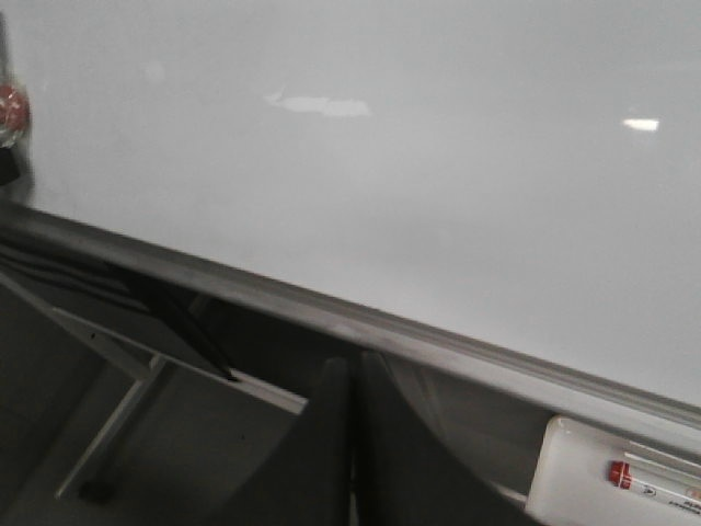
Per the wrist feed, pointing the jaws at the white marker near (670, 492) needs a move down.
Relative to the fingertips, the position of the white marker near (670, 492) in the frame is lower.
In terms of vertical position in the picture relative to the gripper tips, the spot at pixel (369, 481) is further down.
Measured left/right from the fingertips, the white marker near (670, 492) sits 7 inches right.
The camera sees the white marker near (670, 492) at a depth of 12 inches.
